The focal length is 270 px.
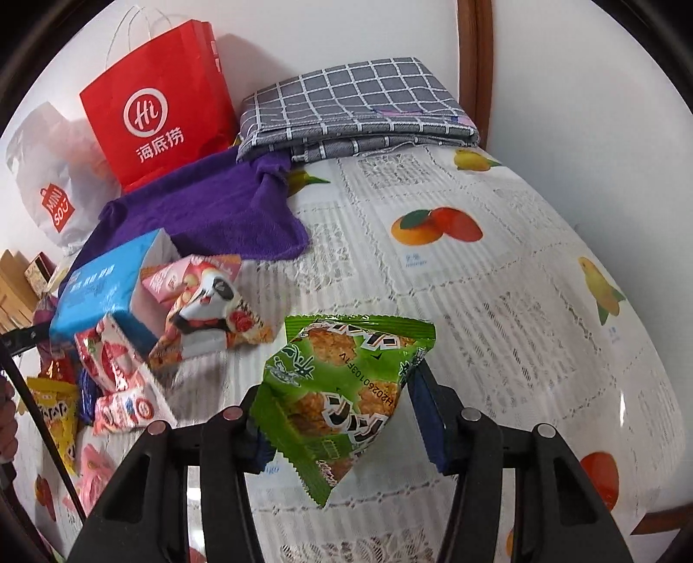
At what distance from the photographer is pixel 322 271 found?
20.0 cm

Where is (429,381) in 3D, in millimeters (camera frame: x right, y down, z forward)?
(29, 32, 91)

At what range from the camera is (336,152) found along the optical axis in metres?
0.304

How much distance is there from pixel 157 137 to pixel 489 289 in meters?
0.474

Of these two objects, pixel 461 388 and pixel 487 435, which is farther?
pixel 461 388

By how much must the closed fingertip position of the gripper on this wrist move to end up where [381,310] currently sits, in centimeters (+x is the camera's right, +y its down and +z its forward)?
(1.8, -2.6, 4.3)

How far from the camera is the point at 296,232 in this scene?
22.0 centimetres

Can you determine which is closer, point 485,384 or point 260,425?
point 260,425

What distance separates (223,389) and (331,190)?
0.219 metres

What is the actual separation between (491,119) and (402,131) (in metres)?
0.294

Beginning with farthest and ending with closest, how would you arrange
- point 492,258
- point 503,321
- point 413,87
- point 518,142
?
point 518,142 → point 413,87 → point 492,258 → point 503,321

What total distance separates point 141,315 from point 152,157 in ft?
1.097

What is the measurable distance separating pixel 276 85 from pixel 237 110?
3.41 inches

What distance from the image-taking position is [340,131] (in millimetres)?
277

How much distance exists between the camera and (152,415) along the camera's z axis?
109 millimetres

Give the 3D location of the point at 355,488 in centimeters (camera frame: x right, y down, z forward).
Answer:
(0.2, 9.6, 10.7)

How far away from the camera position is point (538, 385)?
0.407ft

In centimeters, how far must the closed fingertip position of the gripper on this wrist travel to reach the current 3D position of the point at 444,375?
5.3

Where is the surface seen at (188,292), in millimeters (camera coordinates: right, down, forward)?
(-99, -1, 140)

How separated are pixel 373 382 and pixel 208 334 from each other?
9.9 centimetres

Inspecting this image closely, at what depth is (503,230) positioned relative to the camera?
208 millimetres

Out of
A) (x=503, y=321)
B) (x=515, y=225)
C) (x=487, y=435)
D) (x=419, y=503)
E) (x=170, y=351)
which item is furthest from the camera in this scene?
(x=515, y=225)

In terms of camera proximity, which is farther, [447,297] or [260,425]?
[447,297]

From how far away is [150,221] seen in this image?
0.964 ft

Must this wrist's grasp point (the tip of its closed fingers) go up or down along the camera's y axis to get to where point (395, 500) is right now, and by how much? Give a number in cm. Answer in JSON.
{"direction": "down", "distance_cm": 6.5}

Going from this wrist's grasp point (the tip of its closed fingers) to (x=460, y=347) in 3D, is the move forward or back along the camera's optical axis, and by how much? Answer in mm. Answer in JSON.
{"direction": "forward", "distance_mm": 20}

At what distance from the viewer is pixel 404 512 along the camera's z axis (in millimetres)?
97
